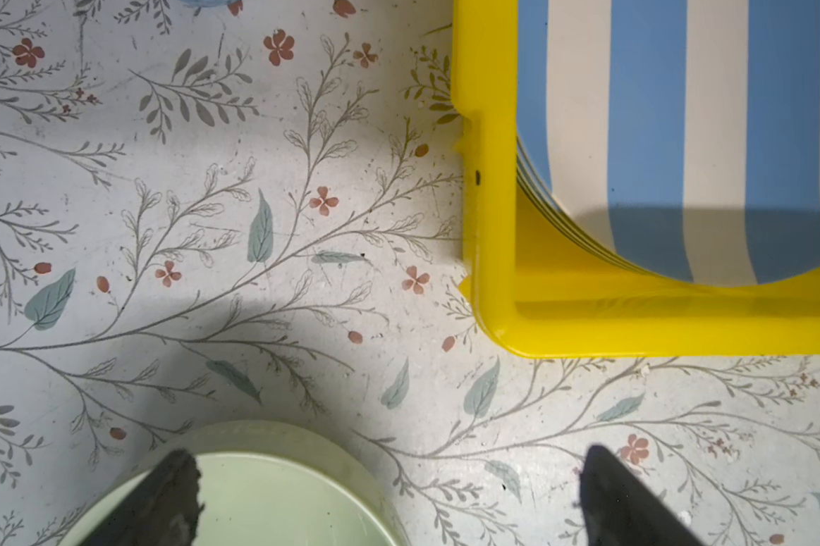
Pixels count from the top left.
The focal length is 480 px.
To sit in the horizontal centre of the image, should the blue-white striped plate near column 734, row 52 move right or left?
left
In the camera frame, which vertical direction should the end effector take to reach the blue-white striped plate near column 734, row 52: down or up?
up
